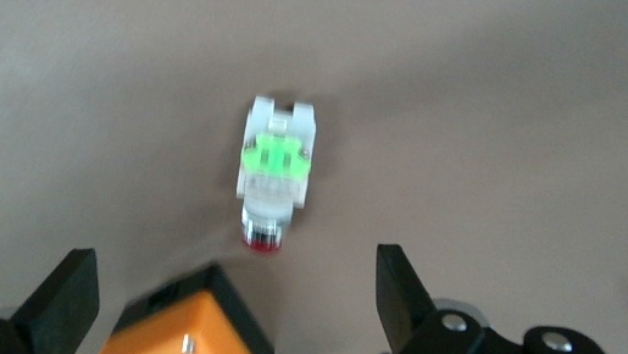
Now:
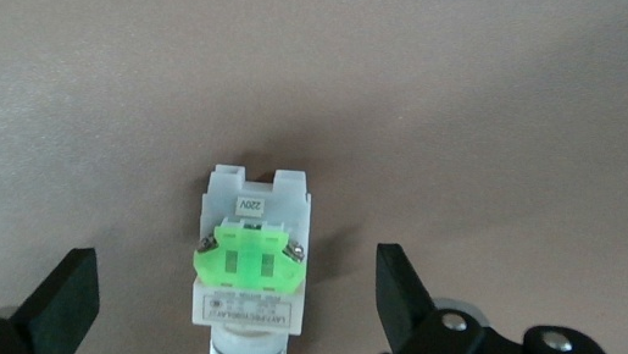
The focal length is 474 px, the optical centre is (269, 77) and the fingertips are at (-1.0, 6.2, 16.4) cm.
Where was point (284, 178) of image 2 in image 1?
[300, 108]
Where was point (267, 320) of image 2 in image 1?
[283, 193]
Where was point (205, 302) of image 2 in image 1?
[246, 179]
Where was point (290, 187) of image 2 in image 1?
[304, 114]
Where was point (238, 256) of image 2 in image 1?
[269, 153]
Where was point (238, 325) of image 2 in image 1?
[264, 195]
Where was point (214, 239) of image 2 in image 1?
[254, 142]
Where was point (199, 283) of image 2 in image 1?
[243, 168]
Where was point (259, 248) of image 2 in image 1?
[282, 149]
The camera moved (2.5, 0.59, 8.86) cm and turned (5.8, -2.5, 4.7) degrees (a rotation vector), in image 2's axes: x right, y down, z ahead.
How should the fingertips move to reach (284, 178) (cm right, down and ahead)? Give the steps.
In image 1: (300, 108)
Lens distortion: small
Corrected for the turn = (300, 108) rotated by (-5.8, 2.5, -4.7) degrees = (326, 153)
Parallax in x = 326 - 284 = 42 px
Pixels from centre = 326 - 269 = 57 px
Depth = (focal length * move right - pixels from centre * move ahead) / parallax = (474 * 2.5 - 57 * 8.86) / 42 = (1185 - 505.02) / 42 = 679.98 / 42 = 16.2 cm
Right of the camera = (x - centre x) * depth / focal length = (284 - 269) * 16.2 / 474 = 0.5 cm
Down from the camera = (y - centre y) * depth / focal length = (178 - 77) * 16.2 / 474 = 3.5 cm
From the fingertips = (right, down, depth) - fingertips = (0.5, 3.5, 16.2) - (-1.0, 6.2, 16.4) = (1.5, -2.7, -0.2) cm
Between the fingers? no
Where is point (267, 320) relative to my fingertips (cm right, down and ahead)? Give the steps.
In image 1: (283, 193)
Lens distortion: small
Corrected for the turn = (283, 193) rotated by (-5.8, 2.5, -4.7) degrees = (316, 243)
Parallax in y = 243 - 320 = -77 px
Pixels from centre = 243 - 77 = 166 px
Depth = (focal length * move down - pixels from centre * move ahead) / parallax = (474 * 0.59 - 166 * 8.86) / (-77) = (279.66 - 1470.76) / (-77) = -1191.1 / (-77) = 15.5 cm
Right of the camera = (x - centre x) * depth / focal length = (267 - 269) * 15.5 / 474 = -0.1 cm
Down from the camera = (y - centre y) * depth / focal length = (320 - 77) * 15.5 / 474 = 7.9 cm
From the fingertips = (right, down, depth) - fingertips = (-0.1, 7.9, 15.5) - (-1.0, 6.2, 16.4) = (0.9, 1.7, -0.9) cm
Between the fingers? maybe
